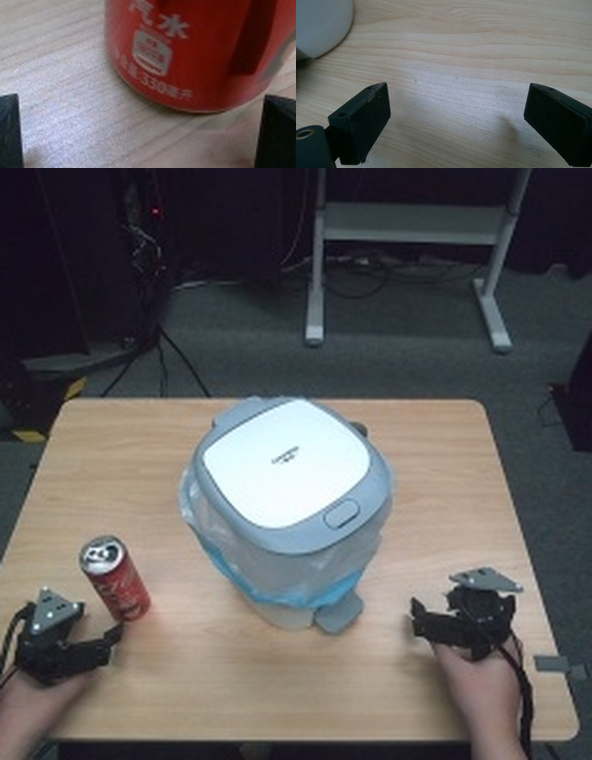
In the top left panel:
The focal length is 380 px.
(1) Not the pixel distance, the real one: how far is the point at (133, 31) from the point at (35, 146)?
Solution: Around 5.6 centimetres
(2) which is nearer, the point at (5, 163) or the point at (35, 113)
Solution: The point at (5, 163)
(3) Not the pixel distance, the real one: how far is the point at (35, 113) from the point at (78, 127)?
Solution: Around 1.8 centimetres
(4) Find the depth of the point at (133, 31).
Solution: Around 12.7 centimetres
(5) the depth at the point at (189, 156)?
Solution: Around 14.7 centimetres
